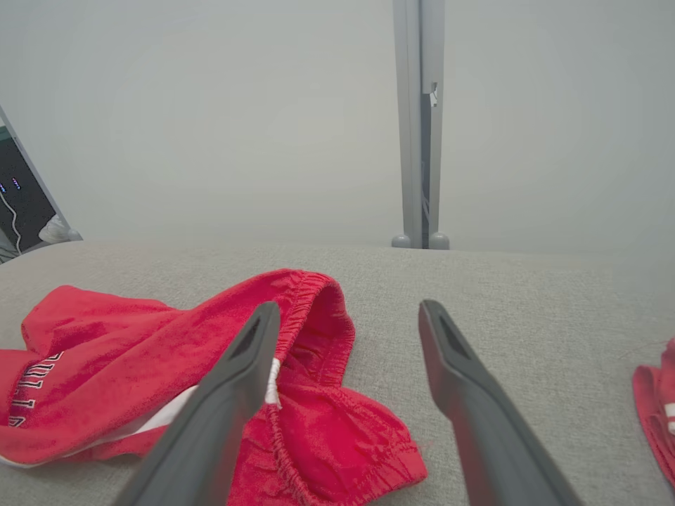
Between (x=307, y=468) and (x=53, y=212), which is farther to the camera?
(x=53, y=212)

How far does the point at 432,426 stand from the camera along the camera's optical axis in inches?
7.67

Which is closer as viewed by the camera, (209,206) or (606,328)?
(606,328)

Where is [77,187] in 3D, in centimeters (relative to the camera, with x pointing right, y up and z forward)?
(-68.8, 17.1, 92.7)

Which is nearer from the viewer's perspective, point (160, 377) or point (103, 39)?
point (160, 377)

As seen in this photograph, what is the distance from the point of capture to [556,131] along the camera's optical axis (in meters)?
0.539

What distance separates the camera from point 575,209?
58.1cm

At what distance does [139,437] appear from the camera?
7.20 inches

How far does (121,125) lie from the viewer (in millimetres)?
786

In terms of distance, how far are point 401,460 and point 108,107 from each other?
91.2 centimetres

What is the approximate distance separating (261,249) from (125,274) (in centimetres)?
17.0

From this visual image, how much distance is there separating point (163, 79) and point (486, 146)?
619mm

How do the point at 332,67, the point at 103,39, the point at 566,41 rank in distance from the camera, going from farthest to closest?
the point at 103,39 → the point at 332,67 → the point at 566,41

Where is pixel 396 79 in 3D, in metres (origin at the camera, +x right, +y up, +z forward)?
(0.095, 0.278, 0.578)

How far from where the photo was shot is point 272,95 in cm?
65.3

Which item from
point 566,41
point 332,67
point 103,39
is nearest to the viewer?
point 566,41

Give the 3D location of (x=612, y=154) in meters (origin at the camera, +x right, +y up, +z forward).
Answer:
(0.419, 0.151, 0.526)

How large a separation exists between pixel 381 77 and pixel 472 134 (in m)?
0.176

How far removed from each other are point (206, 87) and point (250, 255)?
0.427 metres

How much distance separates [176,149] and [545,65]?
70.1 centimetres

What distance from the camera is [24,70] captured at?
79.1cm

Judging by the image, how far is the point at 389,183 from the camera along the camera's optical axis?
663 mm

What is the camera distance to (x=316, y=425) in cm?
17.3
